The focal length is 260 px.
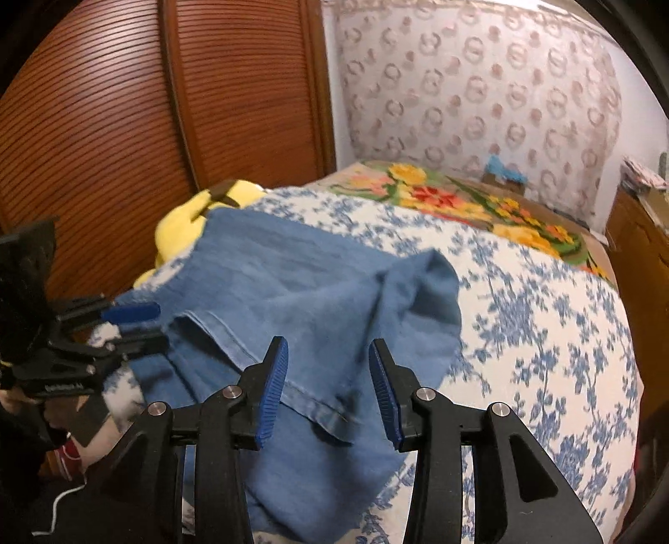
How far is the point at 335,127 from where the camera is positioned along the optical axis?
2.043 m

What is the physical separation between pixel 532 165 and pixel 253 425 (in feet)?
6.904

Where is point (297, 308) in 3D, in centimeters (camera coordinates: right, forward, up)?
(-2.5, 21.3, -2.6)

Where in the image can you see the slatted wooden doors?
[126, 126]

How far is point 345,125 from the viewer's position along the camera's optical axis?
198.6 centimetres

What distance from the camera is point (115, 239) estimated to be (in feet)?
1.961

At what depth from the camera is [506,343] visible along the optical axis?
0.196 metres

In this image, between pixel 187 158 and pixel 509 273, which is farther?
pixel 187 158

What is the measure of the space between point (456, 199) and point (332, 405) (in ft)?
3.639

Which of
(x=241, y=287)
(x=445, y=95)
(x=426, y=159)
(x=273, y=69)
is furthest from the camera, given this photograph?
(x=426, y=159)

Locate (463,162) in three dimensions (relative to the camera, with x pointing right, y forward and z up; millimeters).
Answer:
(1037, 1632, 874)

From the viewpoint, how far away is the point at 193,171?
2.404 ft

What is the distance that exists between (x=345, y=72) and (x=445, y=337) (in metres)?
2.251

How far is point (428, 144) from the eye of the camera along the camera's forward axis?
1.708 m

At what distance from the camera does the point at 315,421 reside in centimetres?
15.6

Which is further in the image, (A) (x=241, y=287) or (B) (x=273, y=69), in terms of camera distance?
(B) (x=273, y=69)

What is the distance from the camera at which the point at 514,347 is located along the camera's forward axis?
0.191 m

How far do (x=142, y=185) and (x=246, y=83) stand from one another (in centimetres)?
53.3
